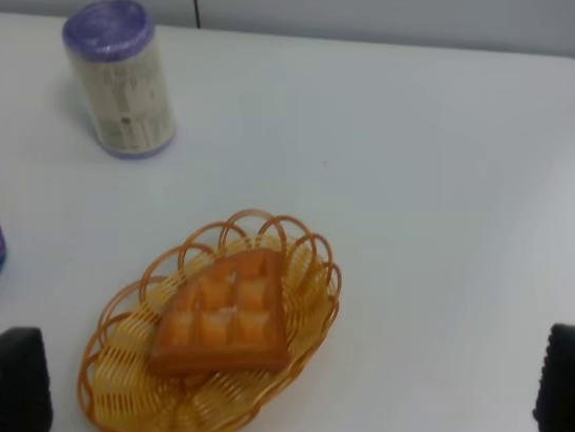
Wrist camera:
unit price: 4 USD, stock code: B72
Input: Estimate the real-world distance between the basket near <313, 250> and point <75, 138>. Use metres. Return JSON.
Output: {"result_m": 0.238}
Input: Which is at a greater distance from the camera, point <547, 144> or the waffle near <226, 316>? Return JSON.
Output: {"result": "point <547, 144>"}
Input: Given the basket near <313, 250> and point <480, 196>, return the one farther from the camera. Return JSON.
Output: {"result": "point <480, 196>"}
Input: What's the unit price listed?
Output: 4 USD
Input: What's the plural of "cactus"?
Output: The plural is "cacti", though "cactuses" is also accepted.
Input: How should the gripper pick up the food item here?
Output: Gently, by its sides, without squeezing hard.
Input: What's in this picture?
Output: A waffle piece in a woven basket on a white tabletop, with a purple-lidded container behind it.
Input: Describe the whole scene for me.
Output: A yellow-brown woven basket with a piece of waffle in it sits on a white surface. A pale cylindrical container with a purple lid stands near the top left. Dark gripper fingertips show at the lower left and right edges, and much of the right side of the surface is empty.
